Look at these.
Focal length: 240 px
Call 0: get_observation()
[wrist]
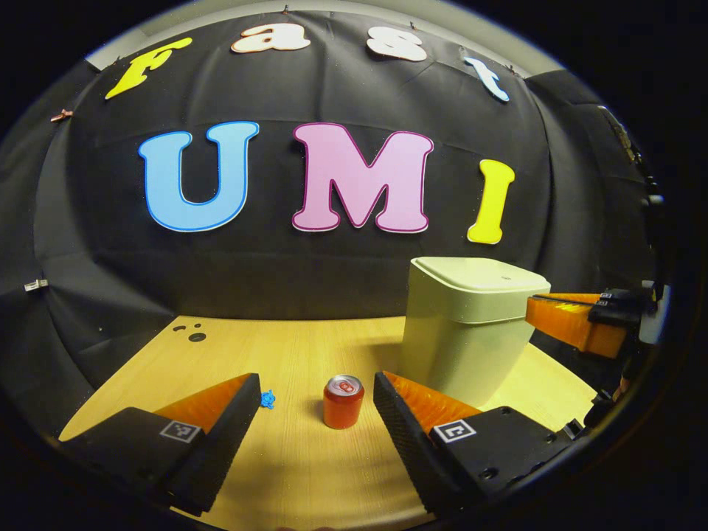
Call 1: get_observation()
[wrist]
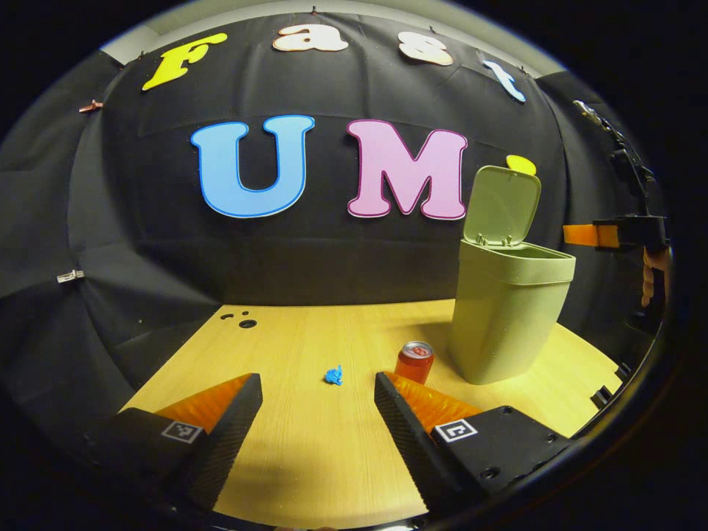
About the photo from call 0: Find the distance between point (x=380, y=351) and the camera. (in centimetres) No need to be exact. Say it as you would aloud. fifty-seven centimetres
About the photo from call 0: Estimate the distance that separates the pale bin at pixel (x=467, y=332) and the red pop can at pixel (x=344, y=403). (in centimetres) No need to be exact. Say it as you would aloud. twenty centimetres
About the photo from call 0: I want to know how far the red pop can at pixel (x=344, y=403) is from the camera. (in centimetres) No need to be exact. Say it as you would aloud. twenty-nine centimetres
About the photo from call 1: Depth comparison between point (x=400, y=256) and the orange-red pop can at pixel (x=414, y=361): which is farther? point (x=400, y=256)
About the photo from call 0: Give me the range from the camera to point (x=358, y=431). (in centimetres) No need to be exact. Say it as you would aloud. thirty-one centimetres
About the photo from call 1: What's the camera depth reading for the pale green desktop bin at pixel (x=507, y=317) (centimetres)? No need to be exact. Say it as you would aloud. thirty-two centimetres
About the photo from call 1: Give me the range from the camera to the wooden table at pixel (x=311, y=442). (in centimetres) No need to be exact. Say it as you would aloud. twenty-five centimetres
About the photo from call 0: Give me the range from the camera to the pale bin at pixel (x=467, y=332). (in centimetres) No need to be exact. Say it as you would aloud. twenty-six centimetres
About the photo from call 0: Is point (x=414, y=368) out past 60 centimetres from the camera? no
